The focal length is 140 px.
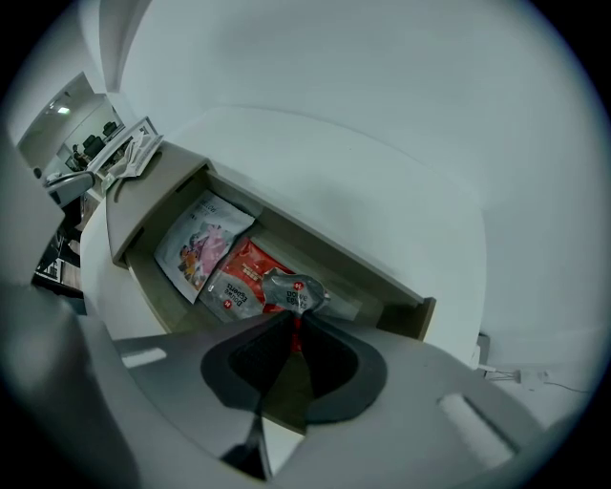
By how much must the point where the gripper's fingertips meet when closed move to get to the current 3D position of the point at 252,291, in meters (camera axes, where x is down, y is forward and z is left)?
(-0.012, 0.004, 0.033)

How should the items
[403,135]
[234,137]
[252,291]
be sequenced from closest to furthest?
[252,291] < [403,135] < [234,137]

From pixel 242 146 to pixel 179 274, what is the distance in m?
0.23

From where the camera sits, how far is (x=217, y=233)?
119 mm

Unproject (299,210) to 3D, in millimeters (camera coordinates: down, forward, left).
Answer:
(-34, 156, 3)

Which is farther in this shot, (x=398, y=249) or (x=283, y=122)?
(x=283, y=122)

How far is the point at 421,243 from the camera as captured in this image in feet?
0.45

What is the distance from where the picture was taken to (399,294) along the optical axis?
0.264 ft

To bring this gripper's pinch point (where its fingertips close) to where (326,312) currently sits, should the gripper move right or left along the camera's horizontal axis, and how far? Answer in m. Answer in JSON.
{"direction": "right", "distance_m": 0.027}

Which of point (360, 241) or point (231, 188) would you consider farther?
point (360, 241)

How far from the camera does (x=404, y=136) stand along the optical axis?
0.610ft

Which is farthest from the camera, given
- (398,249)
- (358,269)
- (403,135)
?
(403,135)

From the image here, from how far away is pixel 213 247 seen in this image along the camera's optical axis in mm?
115

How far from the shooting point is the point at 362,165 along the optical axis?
0.619 feet

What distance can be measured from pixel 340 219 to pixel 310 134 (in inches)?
7.54

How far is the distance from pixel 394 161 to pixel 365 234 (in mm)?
160

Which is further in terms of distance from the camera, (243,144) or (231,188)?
(243,144)

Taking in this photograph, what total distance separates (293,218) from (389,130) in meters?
0.26

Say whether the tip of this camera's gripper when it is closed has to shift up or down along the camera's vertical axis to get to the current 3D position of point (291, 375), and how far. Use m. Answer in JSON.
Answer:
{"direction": "down", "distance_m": 0.054}

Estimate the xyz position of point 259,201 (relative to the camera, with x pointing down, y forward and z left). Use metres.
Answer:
(-0.029, 0.099, 0.031)

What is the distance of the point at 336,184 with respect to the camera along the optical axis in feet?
0.56

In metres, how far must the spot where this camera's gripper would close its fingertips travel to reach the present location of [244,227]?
0.08

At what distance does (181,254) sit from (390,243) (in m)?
0.21

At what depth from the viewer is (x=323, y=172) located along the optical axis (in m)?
0.18

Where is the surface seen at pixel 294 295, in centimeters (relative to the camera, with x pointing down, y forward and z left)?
(4.3, 11.0, 0.6)

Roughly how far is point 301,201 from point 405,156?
220 mm

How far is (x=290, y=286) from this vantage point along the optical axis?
0.365 ft
